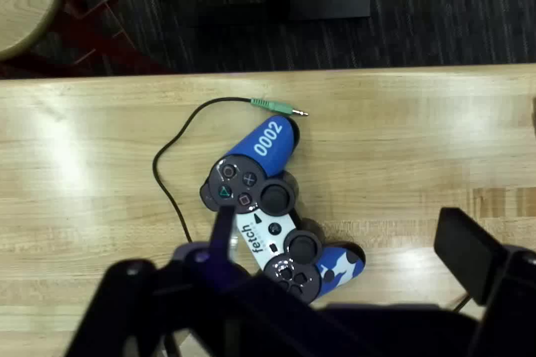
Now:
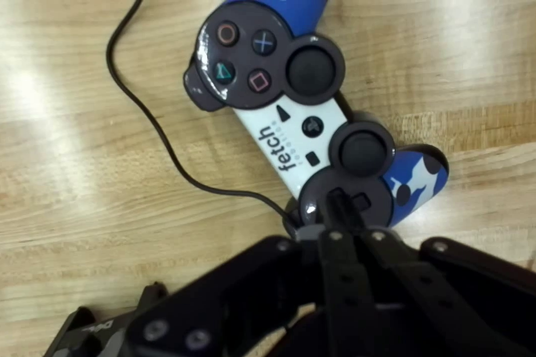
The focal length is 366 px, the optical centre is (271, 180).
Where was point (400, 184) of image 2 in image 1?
[327, 269]
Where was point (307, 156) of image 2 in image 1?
[270, 245]
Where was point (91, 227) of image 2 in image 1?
hidden
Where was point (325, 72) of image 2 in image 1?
[283, 200]
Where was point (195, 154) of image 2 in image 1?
[201, 229]
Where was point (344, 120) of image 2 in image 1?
[294, 227]
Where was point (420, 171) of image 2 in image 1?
[343, 261]
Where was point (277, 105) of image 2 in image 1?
[254, 213]
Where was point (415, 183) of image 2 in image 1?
[338, 269]
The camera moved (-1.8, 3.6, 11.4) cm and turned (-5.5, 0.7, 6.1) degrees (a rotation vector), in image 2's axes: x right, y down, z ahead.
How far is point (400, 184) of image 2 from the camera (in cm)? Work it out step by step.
Same point in image 1: (327, 269)
Lens distortion: small
Without the rotation = (327, 269) rotated by (5.5, -0.7, -6.1) degrees = (329, 226)
Parallax in x = 329 - 400 = -71 px
Pixels from centre = 329 - 271 = 58 px
Depth = (focal length * move right - pixels from centre * move ahead) / parallax = (366 * (-1.8) - 58 * 11.4) / (-71) = (-658.8 - 661.2) / (-71) = -1320 / (-71) = 18.6 cm
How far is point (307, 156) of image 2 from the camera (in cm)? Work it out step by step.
Same point in image 1: (270, 245)
Lens distortion: small
Without the rotation = (270, 245) rotated by (5.5, -0.7, -6.1) degrees = (271, 209)
Parallax in y = 209 - 156 = 53 px
Pixels from centre = 209 - 180 = 29 px
Depth = (focal length * move down - pixels from centre * move ahead) / parallax = (366 * 3.6 - 29 * 11.4) / 53 = (1317.6 - 330.6) / 53 = 987 / 53 = 18.6 cm
